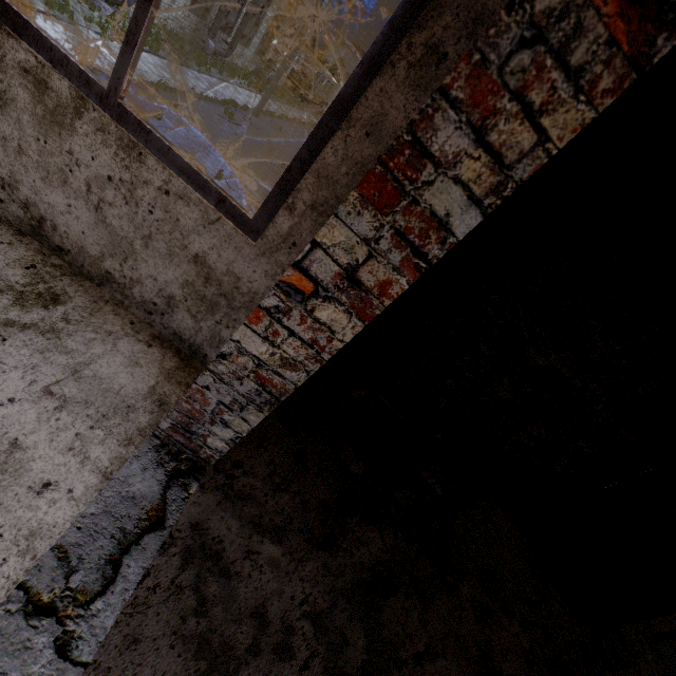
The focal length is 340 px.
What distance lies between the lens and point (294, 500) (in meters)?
1.79

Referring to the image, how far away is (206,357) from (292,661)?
143 centimetres

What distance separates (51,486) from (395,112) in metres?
1.81

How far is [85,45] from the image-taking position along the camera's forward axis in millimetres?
14555

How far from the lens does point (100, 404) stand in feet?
4.80

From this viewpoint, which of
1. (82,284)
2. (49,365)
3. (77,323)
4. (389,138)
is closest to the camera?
(389,138)

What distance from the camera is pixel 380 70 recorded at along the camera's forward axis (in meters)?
1.19

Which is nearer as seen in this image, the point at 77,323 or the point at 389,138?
the point at 389,138

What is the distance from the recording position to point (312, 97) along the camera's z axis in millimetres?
56062

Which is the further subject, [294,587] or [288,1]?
[288,1]

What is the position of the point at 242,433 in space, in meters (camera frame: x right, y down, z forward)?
(-0.40, 0.40, 1.43)

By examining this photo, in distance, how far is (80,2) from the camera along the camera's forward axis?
56.3 ft

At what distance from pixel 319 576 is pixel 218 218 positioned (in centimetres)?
175

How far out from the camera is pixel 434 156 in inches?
32.7

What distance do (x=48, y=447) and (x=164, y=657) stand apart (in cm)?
82

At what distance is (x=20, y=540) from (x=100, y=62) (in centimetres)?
2058

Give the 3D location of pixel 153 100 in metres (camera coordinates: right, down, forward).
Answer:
(-8.61, -11.08, 15.79)

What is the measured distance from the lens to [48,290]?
5.32 feet

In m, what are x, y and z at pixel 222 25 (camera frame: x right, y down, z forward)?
(-12.17, -32.84, 35.56)

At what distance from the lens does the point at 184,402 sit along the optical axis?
4.59 feet

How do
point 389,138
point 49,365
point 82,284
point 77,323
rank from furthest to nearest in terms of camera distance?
1. point 82,284
2. point 77,323
3. point 49,365
4. point 389,138

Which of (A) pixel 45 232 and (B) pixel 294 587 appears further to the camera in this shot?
(A) pixel 45 232

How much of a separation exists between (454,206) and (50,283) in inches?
73.9
